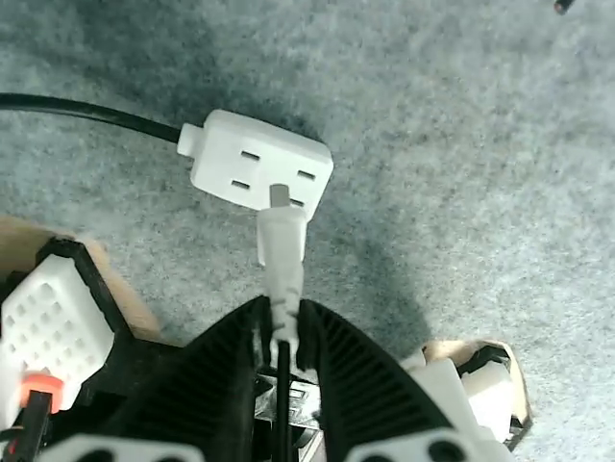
1. What is the depth value of the point at (488, 347)? [cm]
Roughly 23 centimeters from the viewpoint.
2. What is the depth value of the point at (538, 171)? [cm]
Roughly 18 centimeters from the viewpoint.
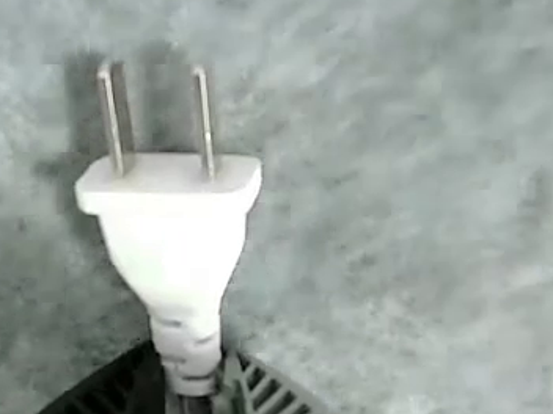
3. What is the depth value of the white two-prong plug at (172, 221)? [cm]
Roughly 10 centimeters from the viewpoint.
4. What is the depth value of the point at (49, 182)? [cm]
Roughly 12 centimeters from the viewpoint.
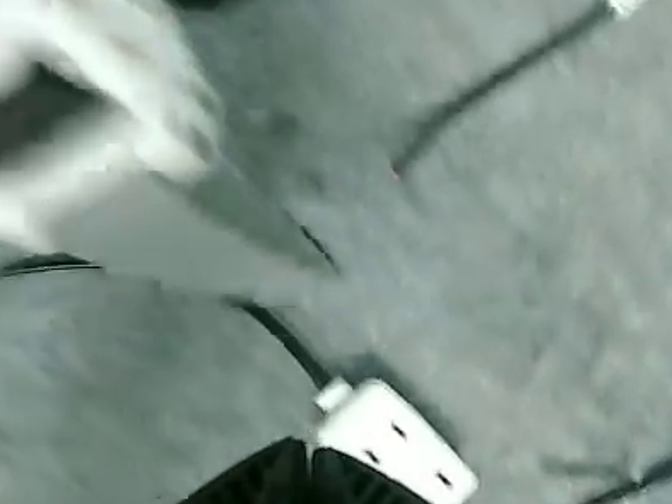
5. What is the depth value of the white outlet socket at (395, 446)? [cm]
Roughly 24 centimeters from the viewpoint.
6. What is the depth value of the point at (392, 53)? [cm]
Roughly 29 centimeters from the viewpoint.
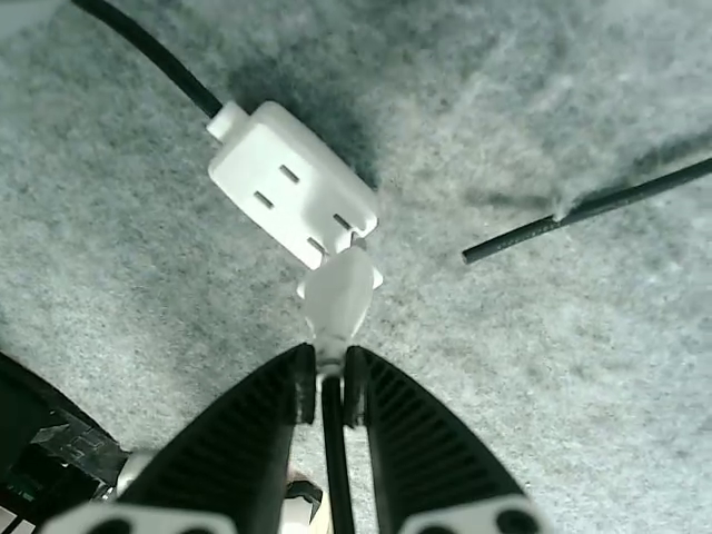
7. What is the depth value of the white outlet block at (292, 197)? [cm]
Roughly 15 centimeters from the viewpoint.
8. What is the depth value of the point at (520, 251)? [cm]
Roughly 17 centimeters from the viewpoint.
